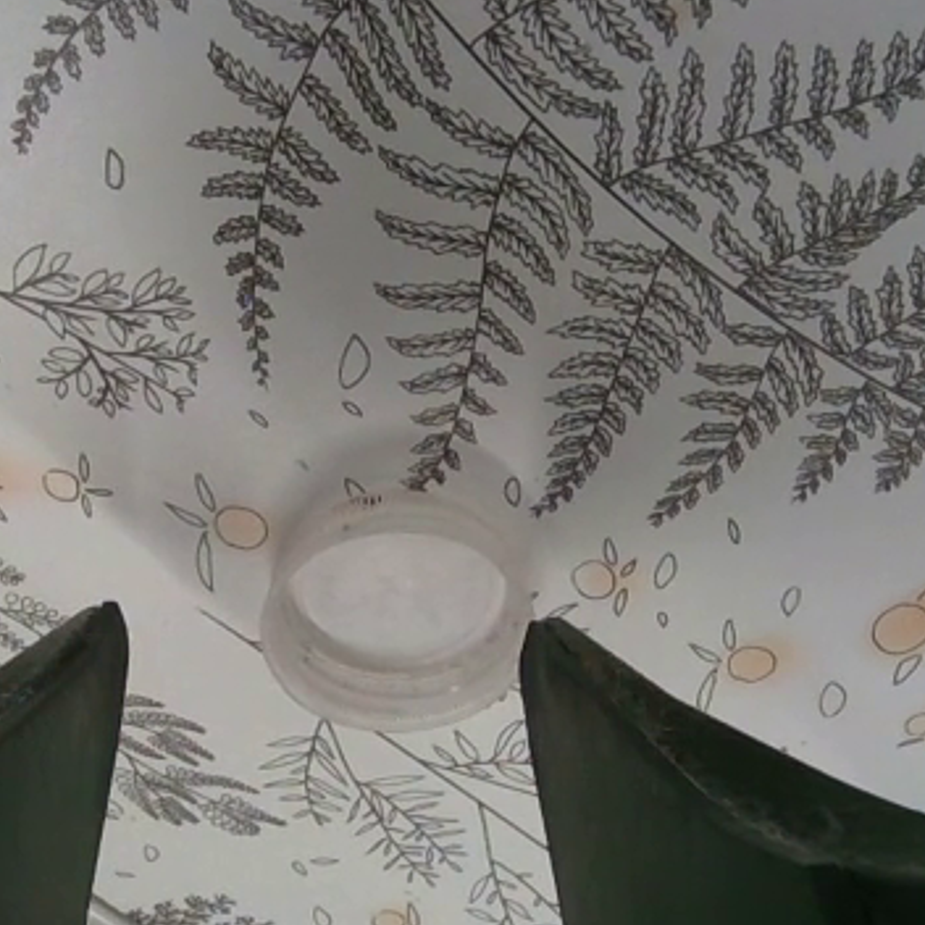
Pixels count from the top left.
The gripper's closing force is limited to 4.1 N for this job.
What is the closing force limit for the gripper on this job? The gripper's closing force is limited to 4.1 N.
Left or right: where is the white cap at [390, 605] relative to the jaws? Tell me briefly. Going by the photo, right.
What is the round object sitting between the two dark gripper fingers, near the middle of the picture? A pale, cap-like round lid
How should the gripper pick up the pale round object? Close the fingers gently on opposite sides of its outer rim, then lift straight up.
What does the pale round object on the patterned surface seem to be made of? Translucent plastic
